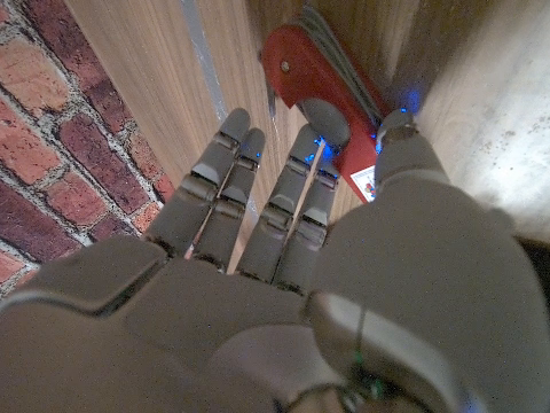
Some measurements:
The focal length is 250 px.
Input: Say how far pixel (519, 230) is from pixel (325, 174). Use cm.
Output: 10.4 cm.
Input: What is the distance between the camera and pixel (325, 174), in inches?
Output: 5.6 in.
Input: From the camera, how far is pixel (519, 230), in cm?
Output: 13.6 cm.
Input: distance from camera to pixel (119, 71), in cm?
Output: 33.3 cm.
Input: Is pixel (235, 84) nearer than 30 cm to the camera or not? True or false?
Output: True.
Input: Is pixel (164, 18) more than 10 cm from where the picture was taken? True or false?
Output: True.
